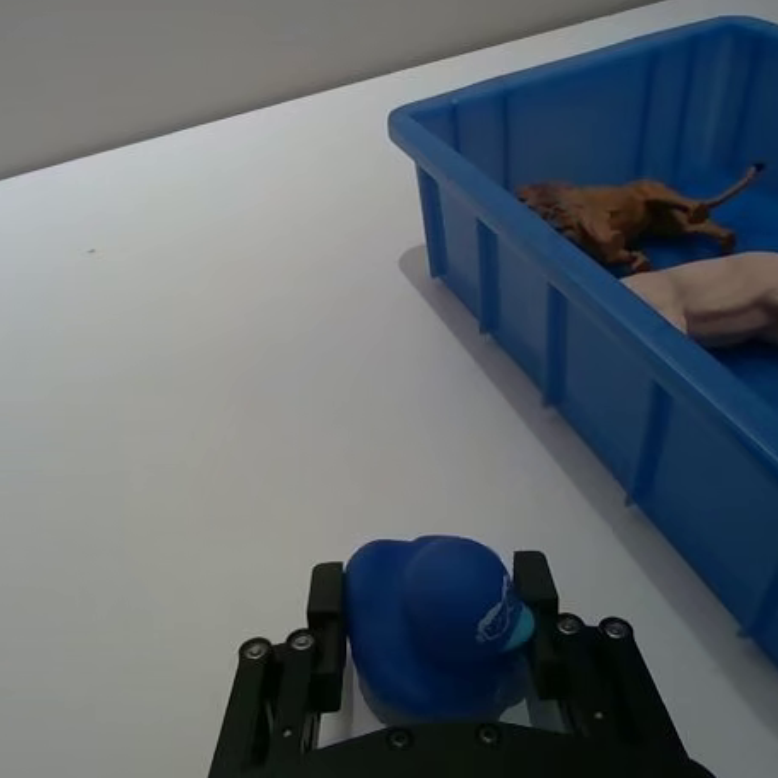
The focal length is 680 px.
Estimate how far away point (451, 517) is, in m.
0.204
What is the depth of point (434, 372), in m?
0.250
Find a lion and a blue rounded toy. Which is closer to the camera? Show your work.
Lion: at (613, 214), depth ~ 27.1 cm
Blue rounded toy: at (432, 625), depth ~ 12.9 cm
Compare the depths: 12.9 < 27.1
Answer: blue rounded toy
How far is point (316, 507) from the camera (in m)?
0.212
